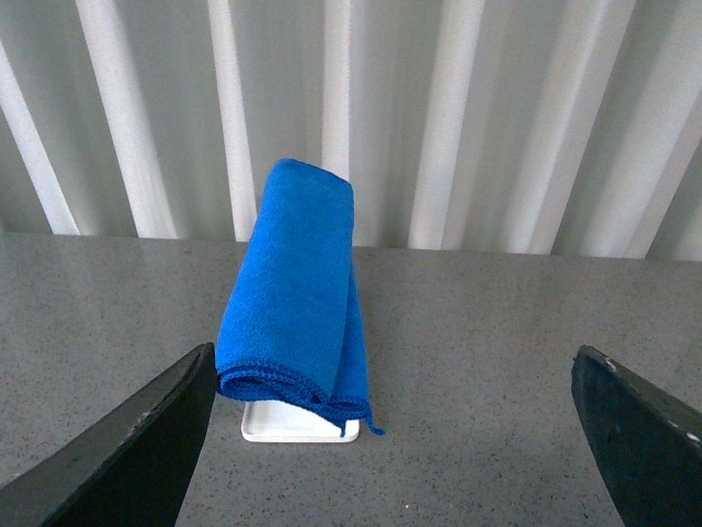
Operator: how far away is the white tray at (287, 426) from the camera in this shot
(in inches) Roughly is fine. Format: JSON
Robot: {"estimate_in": 16}
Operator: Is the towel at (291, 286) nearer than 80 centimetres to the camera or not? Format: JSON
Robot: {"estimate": true}
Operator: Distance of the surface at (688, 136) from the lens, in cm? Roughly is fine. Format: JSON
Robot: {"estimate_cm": 61}
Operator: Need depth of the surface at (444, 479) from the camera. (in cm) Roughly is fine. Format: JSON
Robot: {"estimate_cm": 37}
